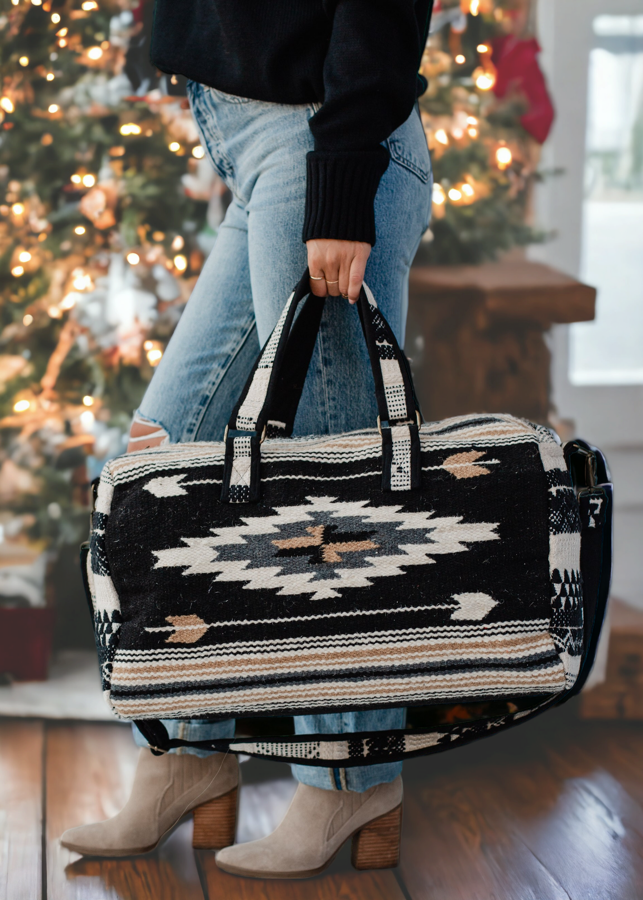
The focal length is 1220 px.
Could you estimate how far the blue jeans @ (258, 303) is from the camera? Reply in plain English.
Answer:
Around 4.7 ft.
Do you think the suede ankle boot @ (325, 833) or the knit sweater cuff @ (343, 193) is closer to the camera? Reply in plain English.
Answer:
That's the knit sweater cuff.
Who is nearer to the camera, the spot at (438, 594) or the spot at (20, 189)? Reply in plain English.
Answer:
The spot at (438, 594) is closer.
What's the depth of the spot at (491, 206) in this frame? Reply in plain English.
Answer:
The depth is 7.3 ft.
Would you say the duffel bag @ (349, 563) sits under 8 ft away from the camera? (yes/no)
Answer:
yes
Tell me the distance from the viewpoint to the spot at (188, 704). Reply in plain English.
Answer:
That's 4.5 ft.
